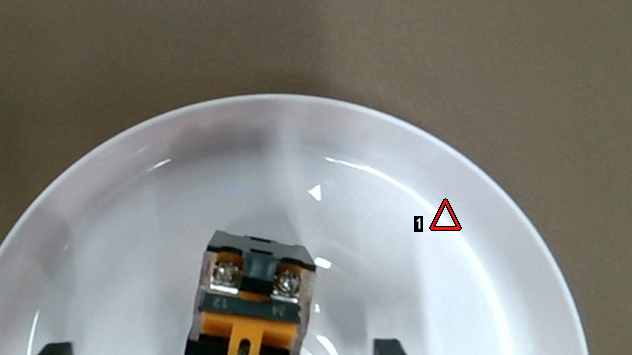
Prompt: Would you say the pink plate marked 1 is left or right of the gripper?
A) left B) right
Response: B

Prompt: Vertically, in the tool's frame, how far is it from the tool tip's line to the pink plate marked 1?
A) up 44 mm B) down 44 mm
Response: A

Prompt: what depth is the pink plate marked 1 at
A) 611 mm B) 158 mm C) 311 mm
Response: B

